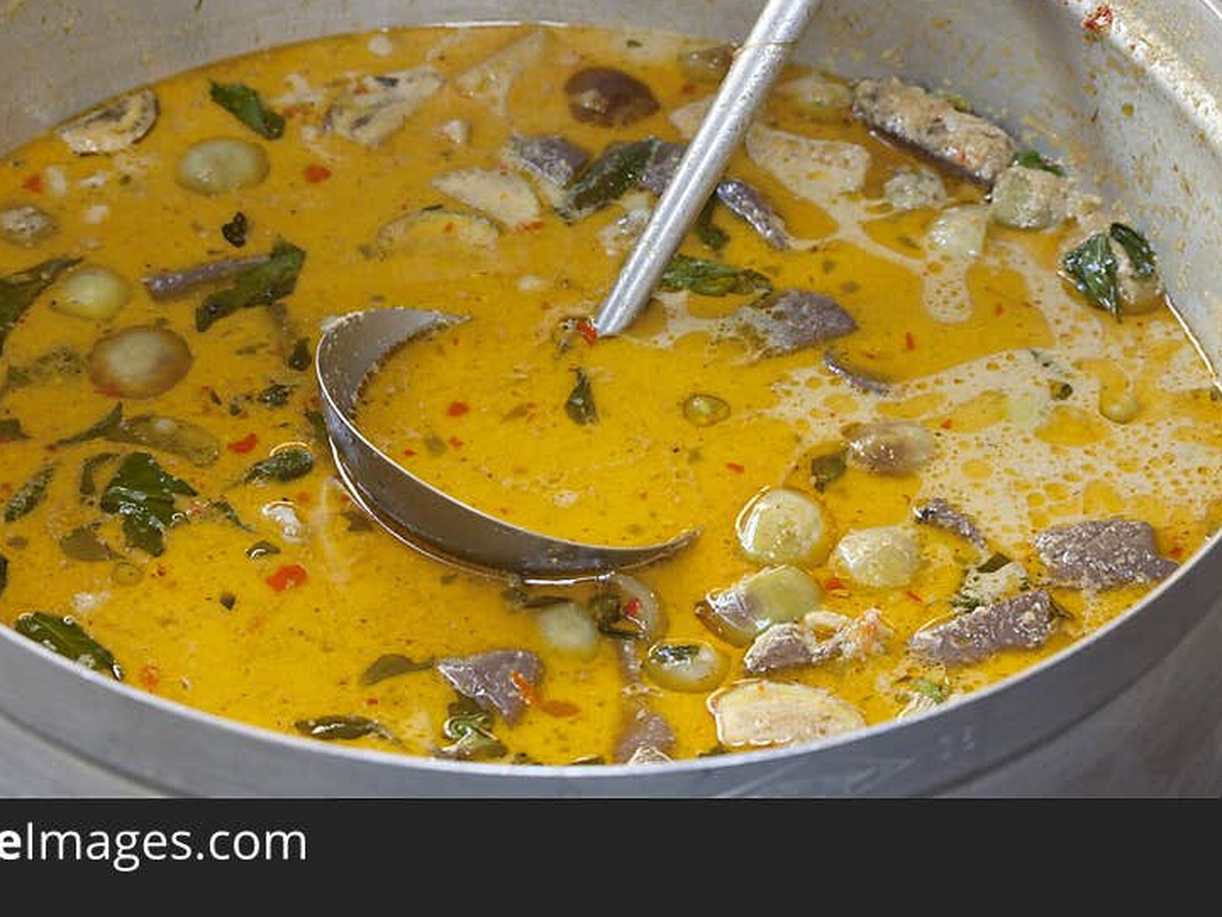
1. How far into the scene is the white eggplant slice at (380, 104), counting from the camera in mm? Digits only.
1013
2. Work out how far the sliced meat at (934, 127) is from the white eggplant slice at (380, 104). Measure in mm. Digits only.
168
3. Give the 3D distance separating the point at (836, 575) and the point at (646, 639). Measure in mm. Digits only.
57
